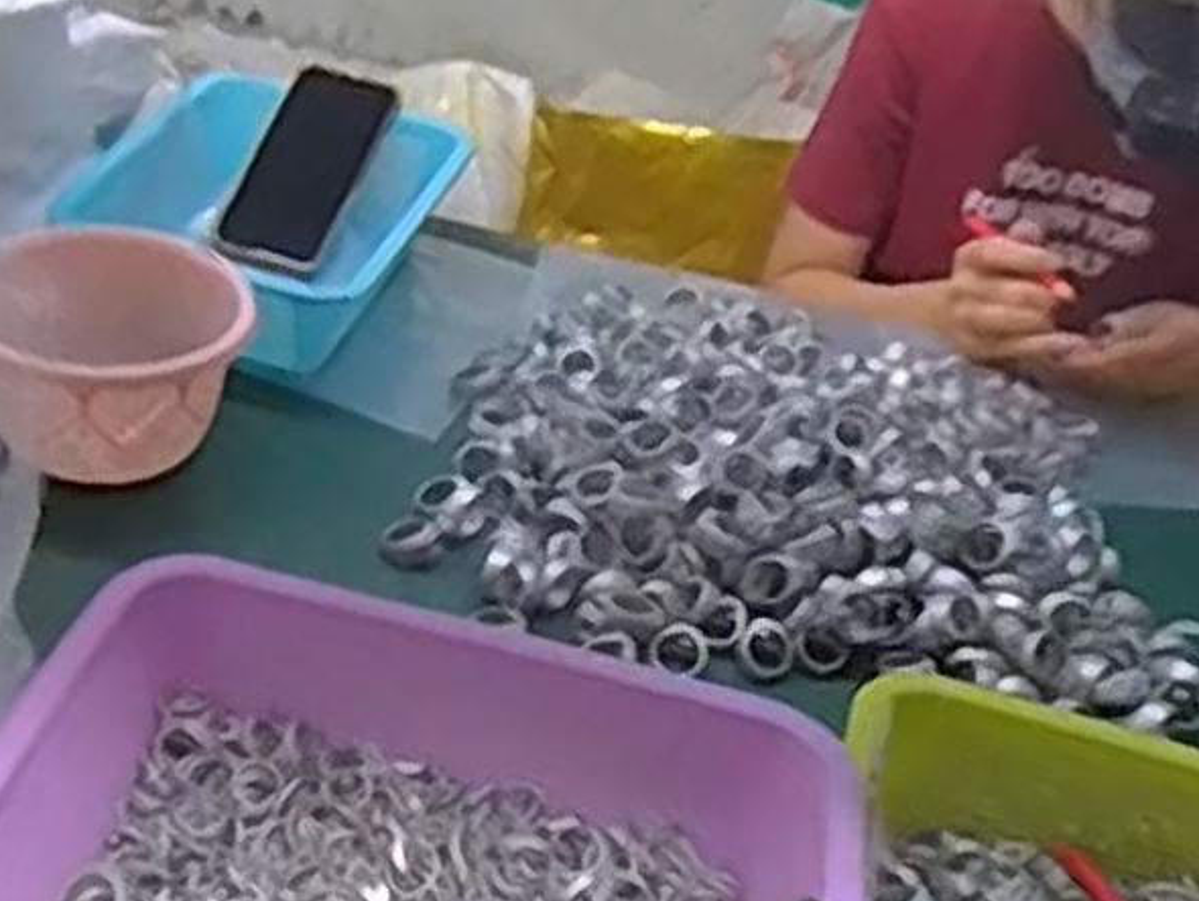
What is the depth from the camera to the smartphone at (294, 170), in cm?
106.5
